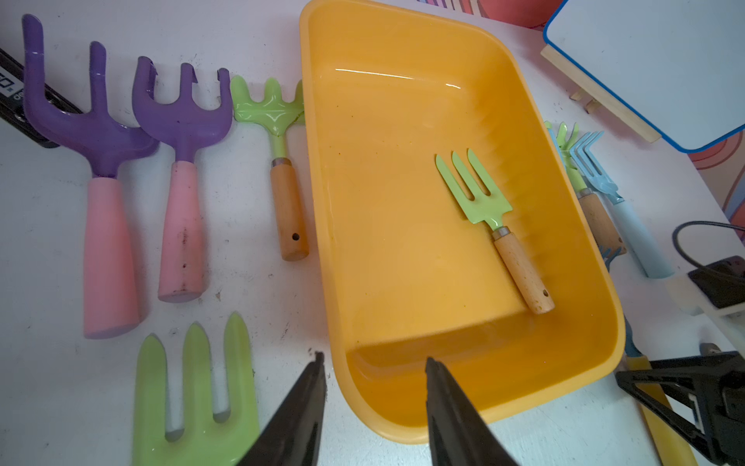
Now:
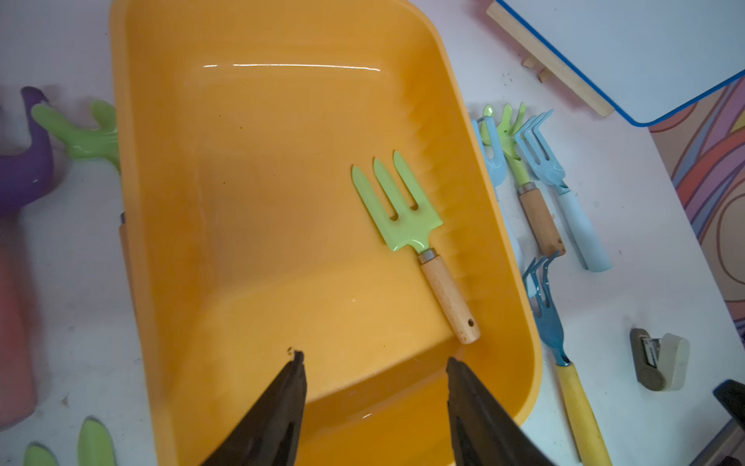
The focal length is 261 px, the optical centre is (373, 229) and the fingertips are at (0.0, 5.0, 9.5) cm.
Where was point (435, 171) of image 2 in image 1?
[504, 167]
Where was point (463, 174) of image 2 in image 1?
[535, 164]
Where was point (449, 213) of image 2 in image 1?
[519, 200]
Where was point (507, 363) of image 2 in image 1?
[583, 332]
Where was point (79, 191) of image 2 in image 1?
[239, 144]
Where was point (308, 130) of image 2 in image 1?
[402, 124]
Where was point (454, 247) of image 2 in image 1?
[524, 230]
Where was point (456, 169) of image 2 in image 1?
[528, 161]
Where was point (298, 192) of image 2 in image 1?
[394, 168]
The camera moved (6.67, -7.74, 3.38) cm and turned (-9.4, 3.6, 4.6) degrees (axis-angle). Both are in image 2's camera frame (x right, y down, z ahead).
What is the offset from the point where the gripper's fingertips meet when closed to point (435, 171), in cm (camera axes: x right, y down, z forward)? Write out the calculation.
In image 1: (504, 167)
Lens distortion: small
Without the rotation = (504, 167) rotated by (9.4, -3.6, -4.6) degrees = (484, 112)
Disparity in y = 112 − 171 = -59 px
Pixels from centre = 112 − 229 = -117 px
Depth = (focal length × move down − pixels from centre × move ahead) ÷ disparity = (261 × (-7.74) − (-117) × 3.38) ÷ (-59) = (-2020.14 − (-395.46)) ÷ (-59) = -1624.68 ÷ (-59) = 27.5 cm
Right of the camera ≈ 6.6 cm
Down from the camera ≈ -5.7 cm
Offset = (right, down, depth) − fingertips = (6.6, -5.7, 27.5) − (0.0, 5.0, 9.5) = (6.6, -10.7, 18.0) cm
Between the fingers? no
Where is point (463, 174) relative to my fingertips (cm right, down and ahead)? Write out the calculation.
In image 1: (535, 164)
Lens distortion: small
Without the rotation = (535, 164) rotated by (9.4, -3.6, -4.6) degrees = (514, 107)
Disparity in y = 107 − 174 = -67 px
Pixels from centre = 107 − 229 = -122 px
Depth = (focal length × move down − pixels from centre × move ahead) ÷ disparity = (261 × (-7.74) − (-122) × 3.38) ÷ (-67) = (-2020.14 − (-412.36)) ÷ (-67) = -1607.78 ÷ (-67) = 24.0 cm
Right of the camera ≈ 8.3 cm
Down from the camera ≈ -4.7 cm
Offset = (right, down, depth) − fingertips = (8.3, -4.7, 24.0) − (0.0, 5.0, 9.5) = (8.3, -9.7, 14.5) cm
Between the fingers? no
